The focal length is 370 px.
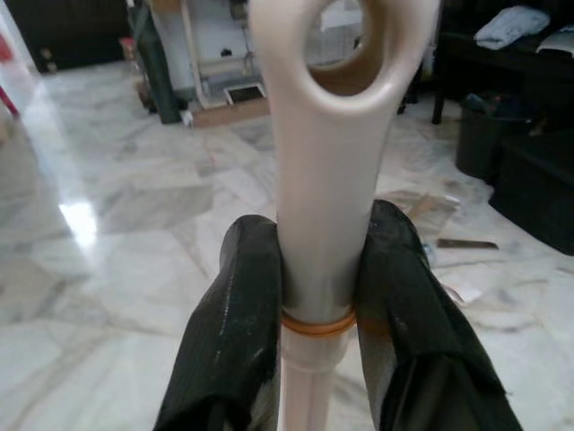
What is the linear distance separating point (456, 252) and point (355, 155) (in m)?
1.194

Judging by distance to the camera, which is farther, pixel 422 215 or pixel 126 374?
pixel 422 215

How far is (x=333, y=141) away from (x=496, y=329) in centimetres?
103.9

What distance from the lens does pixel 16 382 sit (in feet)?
2.938

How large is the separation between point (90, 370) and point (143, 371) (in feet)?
0.453

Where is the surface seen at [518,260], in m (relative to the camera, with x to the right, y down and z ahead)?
(0.684, 0.139, 1.093)

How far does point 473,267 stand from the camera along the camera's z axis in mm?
1085

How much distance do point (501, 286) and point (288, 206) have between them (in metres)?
1.132

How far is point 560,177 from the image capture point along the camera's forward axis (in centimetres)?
103.3

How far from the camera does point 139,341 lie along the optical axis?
95.6cm

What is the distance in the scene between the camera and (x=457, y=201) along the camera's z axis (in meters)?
1.357

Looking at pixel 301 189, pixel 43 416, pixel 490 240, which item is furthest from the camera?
pixel 490 240

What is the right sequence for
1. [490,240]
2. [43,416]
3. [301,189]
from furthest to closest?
[490,240]
[43,416]
[301,189]

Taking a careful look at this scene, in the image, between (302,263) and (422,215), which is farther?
(422,215)

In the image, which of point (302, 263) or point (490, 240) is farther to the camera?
point (490, 240)

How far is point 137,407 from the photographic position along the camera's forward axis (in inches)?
32.56

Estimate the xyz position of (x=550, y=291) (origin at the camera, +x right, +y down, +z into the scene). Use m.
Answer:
(0.709, 0.210, 0.995)

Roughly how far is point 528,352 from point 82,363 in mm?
1093

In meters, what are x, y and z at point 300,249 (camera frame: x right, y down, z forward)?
(0.002, 0.007, 0.079)

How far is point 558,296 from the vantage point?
0.978 meters

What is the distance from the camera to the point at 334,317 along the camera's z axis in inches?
3.63

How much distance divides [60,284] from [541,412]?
1.322 metres

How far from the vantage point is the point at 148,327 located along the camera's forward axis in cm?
99.1
